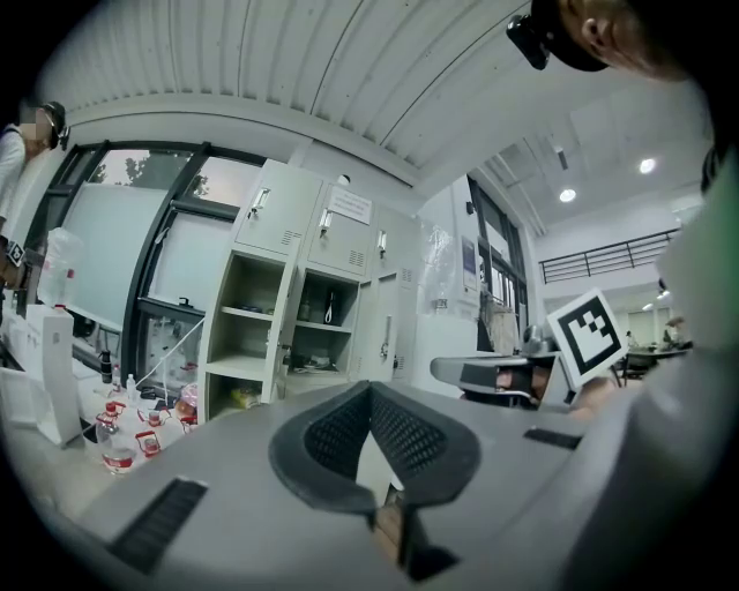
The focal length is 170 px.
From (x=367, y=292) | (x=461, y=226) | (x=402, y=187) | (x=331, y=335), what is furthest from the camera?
(x=461, y=226)

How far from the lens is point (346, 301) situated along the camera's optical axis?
879 mm

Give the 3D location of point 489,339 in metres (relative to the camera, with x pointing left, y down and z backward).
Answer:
(-1.553, 0.581, -1.944)

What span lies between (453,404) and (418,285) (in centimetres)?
95.0

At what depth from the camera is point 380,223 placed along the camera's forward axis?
87.2 centimetres

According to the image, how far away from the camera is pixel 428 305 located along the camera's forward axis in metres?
1.01

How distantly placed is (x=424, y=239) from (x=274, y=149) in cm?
159.4

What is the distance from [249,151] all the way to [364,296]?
185.3 centimetres

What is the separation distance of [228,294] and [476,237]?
2867mm

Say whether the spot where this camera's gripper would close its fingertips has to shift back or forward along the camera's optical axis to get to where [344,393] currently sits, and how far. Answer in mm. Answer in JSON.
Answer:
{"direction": "back", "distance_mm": 19}

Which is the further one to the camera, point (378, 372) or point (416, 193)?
point (416, 193)

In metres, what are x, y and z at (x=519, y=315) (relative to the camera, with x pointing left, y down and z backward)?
(-3.730, 0.517, -3.511)

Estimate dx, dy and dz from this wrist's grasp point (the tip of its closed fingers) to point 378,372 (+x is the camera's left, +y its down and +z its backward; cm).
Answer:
(-2.6, 20.5, -44.2)

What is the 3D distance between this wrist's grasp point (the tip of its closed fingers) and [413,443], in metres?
0.05

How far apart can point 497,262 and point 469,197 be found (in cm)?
156.4

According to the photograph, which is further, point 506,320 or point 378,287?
point 506,320

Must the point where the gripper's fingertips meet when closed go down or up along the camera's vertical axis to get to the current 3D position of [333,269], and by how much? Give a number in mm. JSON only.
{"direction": "up", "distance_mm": 160}

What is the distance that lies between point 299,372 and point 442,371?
25.22 inches

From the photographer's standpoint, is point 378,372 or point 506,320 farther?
point 506,320

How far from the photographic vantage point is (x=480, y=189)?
3.54 meters

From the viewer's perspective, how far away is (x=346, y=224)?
0.78 meters

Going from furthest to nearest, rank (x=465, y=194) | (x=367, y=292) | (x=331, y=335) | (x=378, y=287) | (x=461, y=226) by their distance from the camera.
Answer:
(x=465, y=194), (x=461, y=226), (x=331, y=335), (x=367, y=292), (x=378, y=287)

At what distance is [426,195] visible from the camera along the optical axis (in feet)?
5.68

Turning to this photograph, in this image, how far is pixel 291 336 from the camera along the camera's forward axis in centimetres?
62.0

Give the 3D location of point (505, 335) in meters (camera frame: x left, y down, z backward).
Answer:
(-2.070, 0.613, -2.206)

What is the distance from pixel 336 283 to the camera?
84.3 cm

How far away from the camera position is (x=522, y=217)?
4.05m
